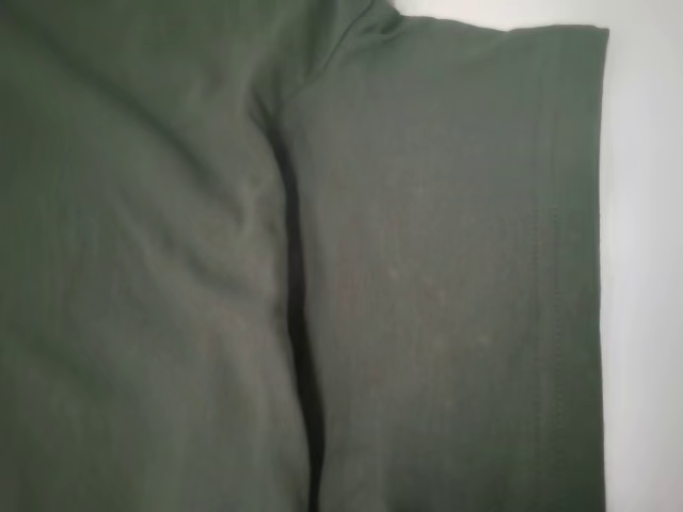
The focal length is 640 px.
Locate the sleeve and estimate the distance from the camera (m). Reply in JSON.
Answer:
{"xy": [448, 267], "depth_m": 0.223}

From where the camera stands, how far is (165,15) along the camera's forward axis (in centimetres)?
30.1

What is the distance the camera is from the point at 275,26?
27.3 centimetres

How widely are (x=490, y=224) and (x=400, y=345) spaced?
2.03 inches

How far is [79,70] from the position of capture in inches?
12.14

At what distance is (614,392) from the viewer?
0.198 m

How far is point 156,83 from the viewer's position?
29.0cm

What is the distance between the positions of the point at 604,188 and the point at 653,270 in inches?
1.24

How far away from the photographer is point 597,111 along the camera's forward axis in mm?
223

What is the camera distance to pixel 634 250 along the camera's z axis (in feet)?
0.683

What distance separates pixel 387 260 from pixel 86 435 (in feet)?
0.432

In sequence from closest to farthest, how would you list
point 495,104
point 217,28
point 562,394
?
point 562,394 < point 495,104 < point 217,28

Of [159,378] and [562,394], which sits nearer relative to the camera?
[562,394]

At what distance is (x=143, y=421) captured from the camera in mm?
239

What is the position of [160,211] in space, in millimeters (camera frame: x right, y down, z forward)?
(-77, -19, 266)

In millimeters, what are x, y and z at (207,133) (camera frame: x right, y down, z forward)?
(-58, -51, 269)

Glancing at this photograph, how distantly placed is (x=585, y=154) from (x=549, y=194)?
18mm

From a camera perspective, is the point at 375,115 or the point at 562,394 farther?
the point at 375,115
